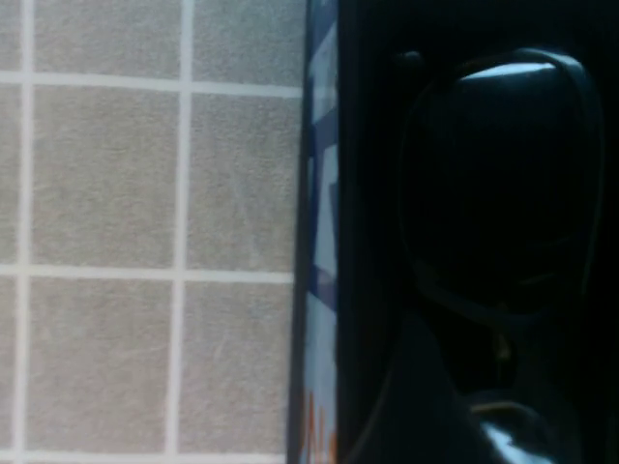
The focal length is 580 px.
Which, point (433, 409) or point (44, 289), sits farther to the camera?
point (44, 289)

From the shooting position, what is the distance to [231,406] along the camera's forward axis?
0.504 ft

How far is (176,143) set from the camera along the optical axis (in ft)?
0.492

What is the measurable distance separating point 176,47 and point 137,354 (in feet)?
0.260

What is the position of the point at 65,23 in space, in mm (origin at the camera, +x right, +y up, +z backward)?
(-59, 54, -147)

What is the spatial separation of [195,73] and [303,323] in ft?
0.231

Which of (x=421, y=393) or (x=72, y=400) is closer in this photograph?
(x=421, y=393)

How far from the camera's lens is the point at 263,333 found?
15.3cm

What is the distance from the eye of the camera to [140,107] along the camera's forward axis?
0.149 m

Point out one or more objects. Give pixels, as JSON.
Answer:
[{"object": "glasses", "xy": [503, 184]}]

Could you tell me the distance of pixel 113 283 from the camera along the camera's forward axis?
0.494 feet

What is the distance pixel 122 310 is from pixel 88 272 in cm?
1.3

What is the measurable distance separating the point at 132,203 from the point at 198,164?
0.065ft

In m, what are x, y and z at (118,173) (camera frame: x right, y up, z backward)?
(-0.047, 0.017, -0.150)

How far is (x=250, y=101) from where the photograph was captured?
0.150m

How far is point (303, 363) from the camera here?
154 millimetres

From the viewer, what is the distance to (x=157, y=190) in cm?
15.0
